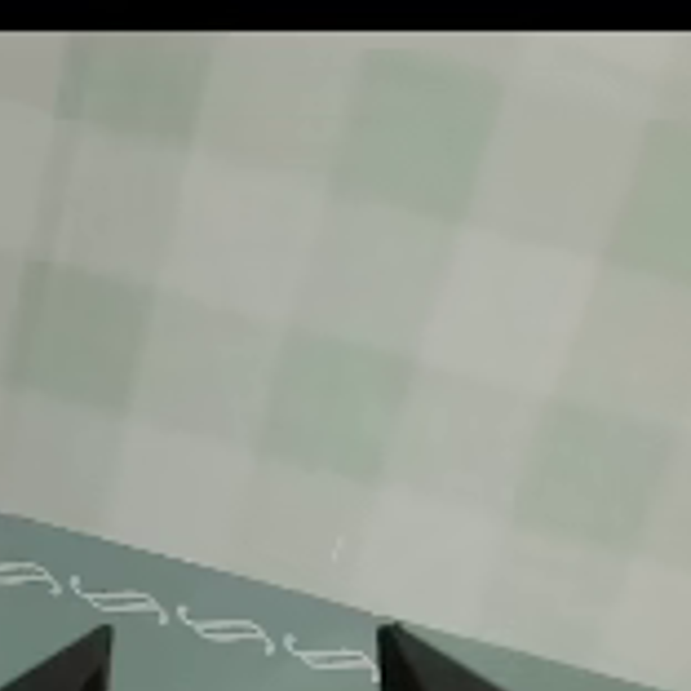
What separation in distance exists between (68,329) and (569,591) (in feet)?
0.574

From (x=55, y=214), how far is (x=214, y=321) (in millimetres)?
56

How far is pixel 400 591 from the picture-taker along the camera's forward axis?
319mm

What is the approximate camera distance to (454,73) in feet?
0.971

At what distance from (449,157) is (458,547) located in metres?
0.117

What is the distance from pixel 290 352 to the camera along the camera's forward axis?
0.306 m

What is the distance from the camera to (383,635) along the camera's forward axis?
18.9cm

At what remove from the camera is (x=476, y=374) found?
30.9cm

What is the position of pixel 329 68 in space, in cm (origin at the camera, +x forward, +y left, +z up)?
(29.4, 0.5, 7.6)

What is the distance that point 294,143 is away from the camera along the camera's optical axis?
29.7 cm

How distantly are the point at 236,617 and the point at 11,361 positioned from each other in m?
0.108

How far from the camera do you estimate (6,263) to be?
29.8 cm

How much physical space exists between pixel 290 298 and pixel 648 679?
0.167m

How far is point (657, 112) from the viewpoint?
0.300m

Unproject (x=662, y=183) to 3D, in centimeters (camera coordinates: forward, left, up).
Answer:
(30.3, -8.8, 4.4)

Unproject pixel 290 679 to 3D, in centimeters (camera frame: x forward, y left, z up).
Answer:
(32.0, 1.7, -10.8)

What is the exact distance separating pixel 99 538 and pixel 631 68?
0.205 m

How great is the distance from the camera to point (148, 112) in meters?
0.294
